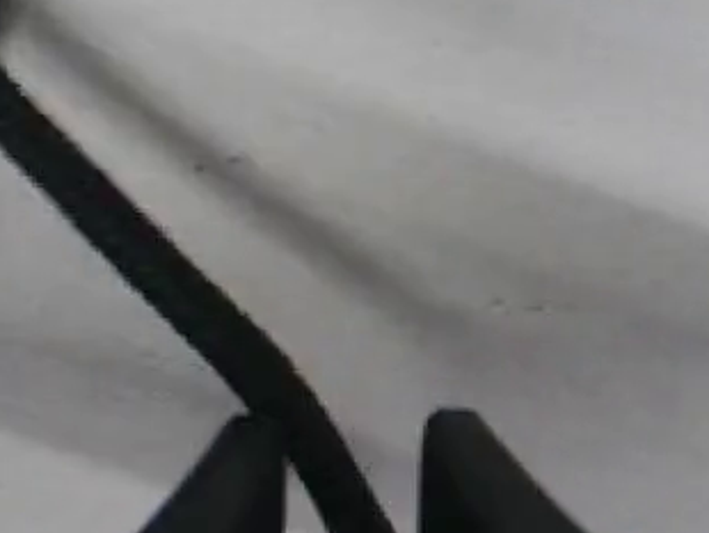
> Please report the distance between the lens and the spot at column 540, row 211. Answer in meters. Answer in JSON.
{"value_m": 0.161}
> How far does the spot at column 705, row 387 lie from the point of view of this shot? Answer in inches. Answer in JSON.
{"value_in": 6.7}
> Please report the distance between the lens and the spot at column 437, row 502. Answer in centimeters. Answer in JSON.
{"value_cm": 10.2}
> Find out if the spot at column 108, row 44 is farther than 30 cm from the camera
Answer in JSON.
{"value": false}
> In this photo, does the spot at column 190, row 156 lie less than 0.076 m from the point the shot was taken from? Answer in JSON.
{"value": false}
